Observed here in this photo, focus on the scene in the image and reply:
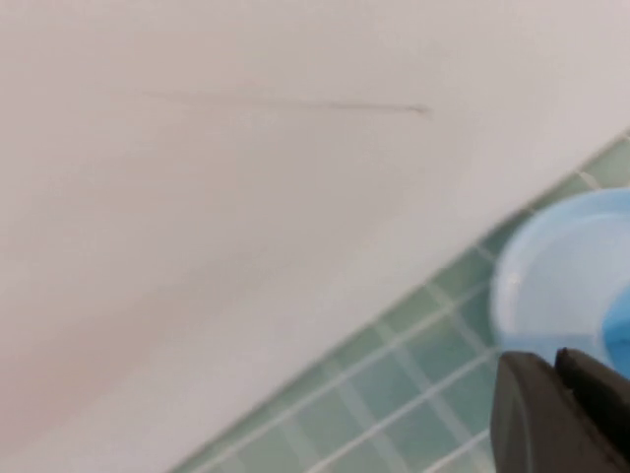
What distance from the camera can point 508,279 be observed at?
1.428 feet

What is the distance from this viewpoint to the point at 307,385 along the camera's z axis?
44.0cm

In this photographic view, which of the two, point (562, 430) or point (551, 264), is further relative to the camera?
point (551, 264)

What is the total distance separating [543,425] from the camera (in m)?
0.09

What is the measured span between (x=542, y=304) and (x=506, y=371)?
0.34 m

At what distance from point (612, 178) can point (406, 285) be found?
179 millimetres

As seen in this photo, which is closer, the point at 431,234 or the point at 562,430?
the point at 562,430

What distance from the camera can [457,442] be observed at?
405mm

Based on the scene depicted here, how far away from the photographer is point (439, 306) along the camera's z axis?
0.44 metres

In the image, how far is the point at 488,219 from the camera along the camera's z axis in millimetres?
445

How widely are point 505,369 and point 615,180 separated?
40.5 centimetres

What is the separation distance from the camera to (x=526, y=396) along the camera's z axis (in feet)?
0.31

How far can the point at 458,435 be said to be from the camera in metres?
0.41

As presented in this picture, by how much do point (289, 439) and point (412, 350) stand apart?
108 mm

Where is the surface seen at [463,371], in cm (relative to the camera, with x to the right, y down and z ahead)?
(10.2, 9.0, 42.2)

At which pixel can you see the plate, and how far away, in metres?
(551, 286), 0.430 metres

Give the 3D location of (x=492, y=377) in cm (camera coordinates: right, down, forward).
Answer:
(12.1, 9.4, 41.7)
